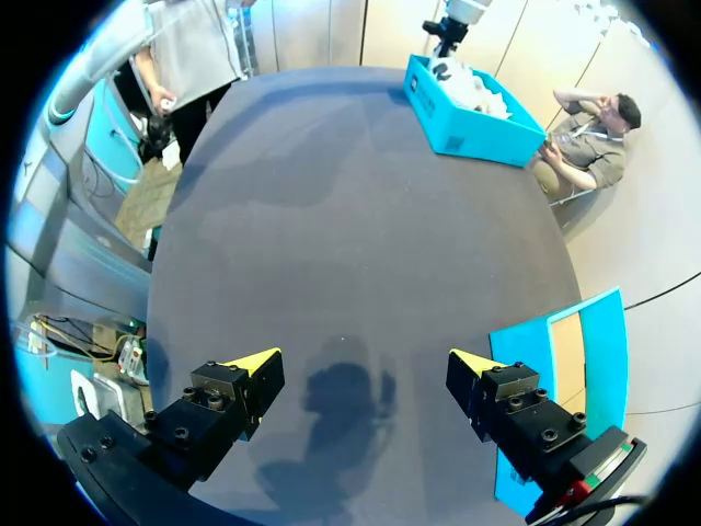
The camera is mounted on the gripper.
Depth-wise, which is further back, the surface at column 523, row 302 or the surface at column 313, row 123?
surface at column 313, row 123
What's the depth of the surface at column 423, row 173 in this frame, in cm? Leave out the unit.
45.2
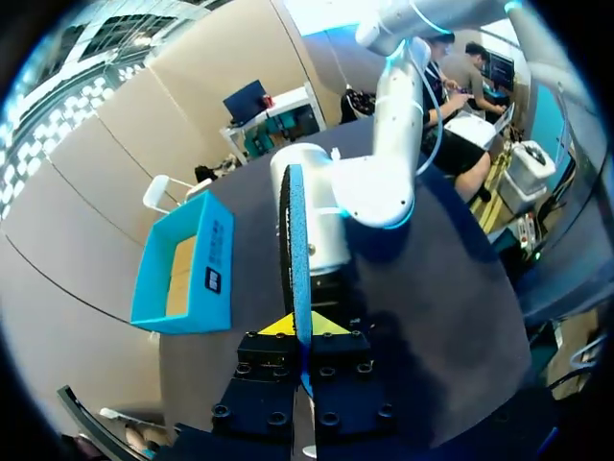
Depth-wise, which is further back, the surface at column 451, row 171 or the surface at column 262, row 138?
surface at column 262, row 138
What's the depth of the surface at column 301, row 145 in this frame, in cm? Leave out the unit.
28.1
